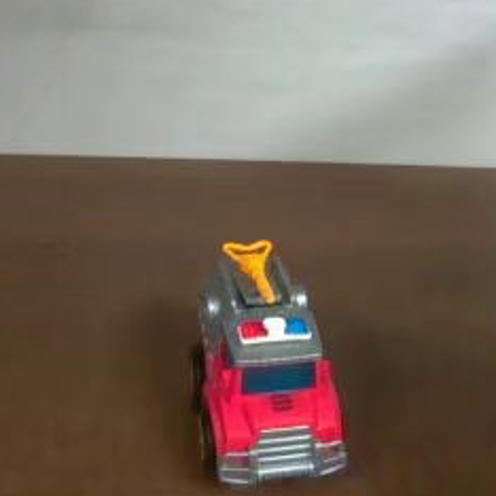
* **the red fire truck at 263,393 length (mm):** 111
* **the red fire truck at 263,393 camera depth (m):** 0.297
